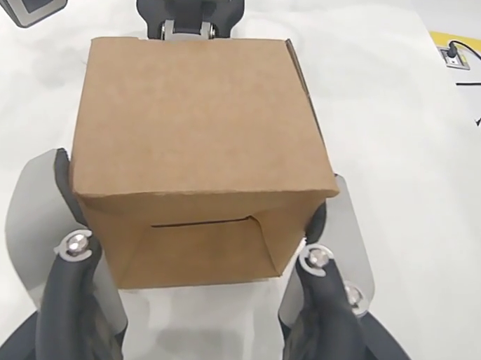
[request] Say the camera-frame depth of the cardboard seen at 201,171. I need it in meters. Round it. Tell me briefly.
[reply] About 0.10 meters.
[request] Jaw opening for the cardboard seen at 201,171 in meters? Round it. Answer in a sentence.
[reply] I'd put it at 0.08 meters.
